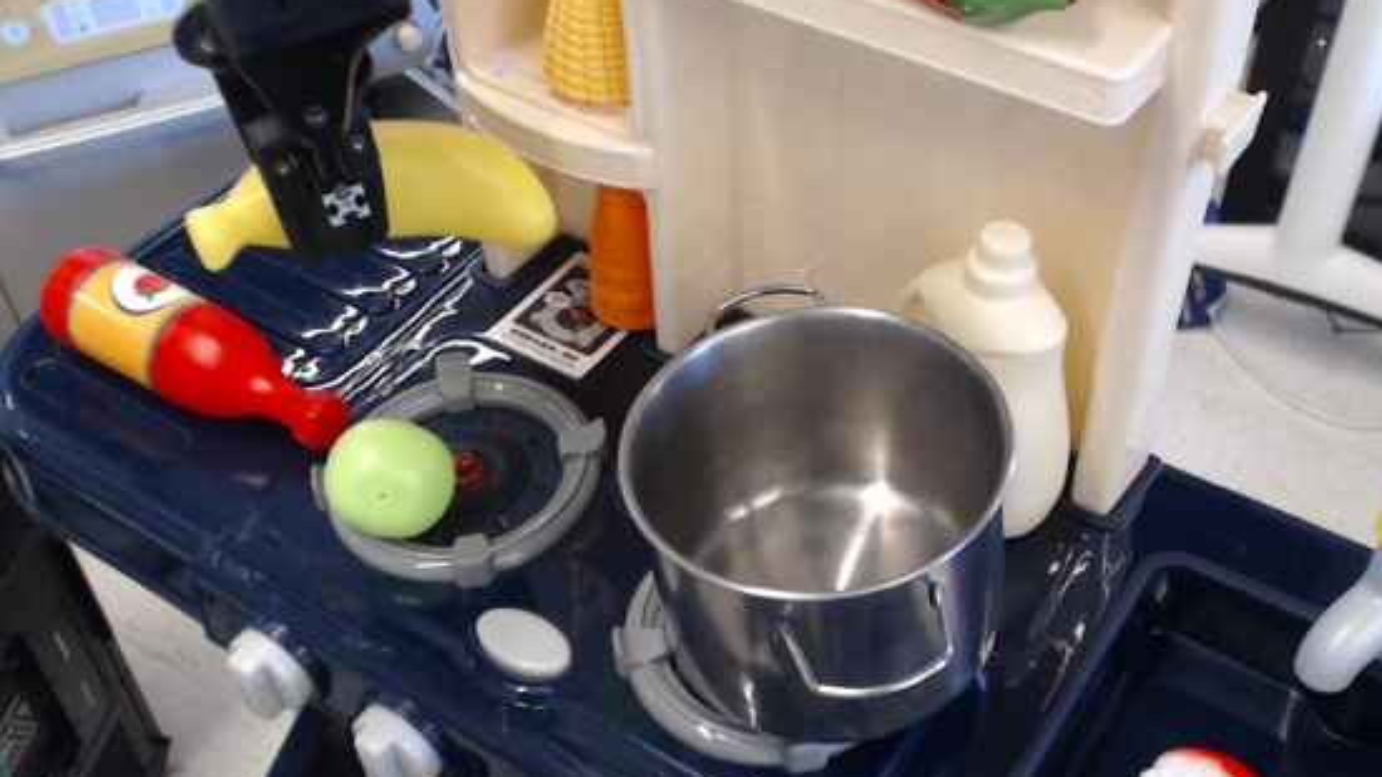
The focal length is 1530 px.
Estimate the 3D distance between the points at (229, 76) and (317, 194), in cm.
5.1
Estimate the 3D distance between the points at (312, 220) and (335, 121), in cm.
5.4
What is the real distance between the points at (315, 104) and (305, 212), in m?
0.047
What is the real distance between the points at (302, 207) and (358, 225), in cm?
2.6
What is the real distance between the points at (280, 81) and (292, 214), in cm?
3.7
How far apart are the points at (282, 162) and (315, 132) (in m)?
0.025
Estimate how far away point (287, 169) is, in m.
0.385
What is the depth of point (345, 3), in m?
0.381
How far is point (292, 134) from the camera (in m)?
0.380
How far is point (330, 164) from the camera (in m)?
0.371
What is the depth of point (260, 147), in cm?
38.3
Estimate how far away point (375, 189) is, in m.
0.404
